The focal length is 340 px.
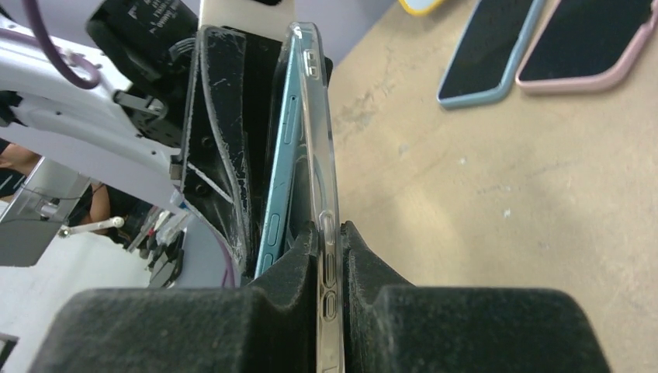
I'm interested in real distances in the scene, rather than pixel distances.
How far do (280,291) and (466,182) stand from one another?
25.2cm

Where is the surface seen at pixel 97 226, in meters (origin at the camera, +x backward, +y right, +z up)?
(-1.569, -1.121, -0.161)

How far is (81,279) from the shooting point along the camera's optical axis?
2.493 meters

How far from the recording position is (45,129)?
0.409 m

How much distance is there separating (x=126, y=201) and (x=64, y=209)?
602mm

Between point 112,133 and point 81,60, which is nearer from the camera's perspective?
point 81,60

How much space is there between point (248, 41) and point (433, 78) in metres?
0.272

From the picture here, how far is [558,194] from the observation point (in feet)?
0.745

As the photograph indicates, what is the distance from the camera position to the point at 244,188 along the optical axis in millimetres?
164

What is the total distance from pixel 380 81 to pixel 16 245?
1.286m

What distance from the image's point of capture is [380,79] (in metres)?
0.493

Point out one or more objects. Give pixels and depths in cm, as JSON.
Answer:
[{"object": "pink-cased phone", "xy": [590, 43], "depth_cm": 24.6}, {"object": "blue-cased phone", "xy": [485, 50], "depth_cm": 33.1}]

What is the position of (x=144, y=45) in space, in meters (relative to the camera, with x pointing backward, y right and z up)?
(-0.221, -0.127, 0.097)

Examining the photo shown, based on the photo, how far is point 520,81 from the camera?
277 millimetres

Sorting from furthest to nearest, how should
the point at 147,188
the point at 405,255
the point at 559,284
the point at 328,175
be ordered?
the point at 147,188, the point at 405,255, the point at 559,284, the point at 328,175

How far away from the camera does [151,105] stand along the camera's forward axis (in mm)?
286

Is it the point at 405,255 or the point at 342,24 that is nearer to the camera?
the point at 405,255

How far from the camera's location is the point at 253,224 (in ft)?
0.519
